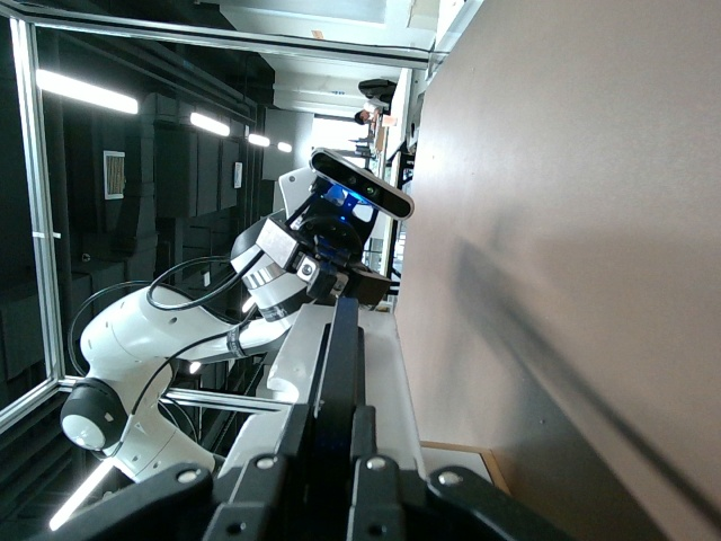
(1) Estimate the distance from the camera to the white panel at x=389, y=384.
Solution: 20.1 centimeters from the camera.
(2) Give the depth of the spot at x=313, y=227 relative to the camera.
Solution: Roughly 40.4 centimeters from the viewpoint.
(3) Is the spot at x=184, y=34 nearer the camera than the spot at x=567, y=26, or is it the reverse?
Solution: The closer one is the spot at x=567, y=26.
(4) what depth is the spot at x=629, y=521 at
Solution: 21.7 centimeters or so.
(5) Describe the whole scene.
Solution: The view is turned on its side, with a mostly bare, brownish tabletop filling the right and black gripper parts at the bottom edge. A white robot arm with dark joints, loose black cables and a camera mounted near its end stands beside the table. Metal framing, a dark ceiling with bright strip lights and a person in the distance fill the background.
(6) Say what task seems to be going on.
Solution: No clear task is under way; the gripper isn't visibly holding anything and the tabletop in view is mostly bare.
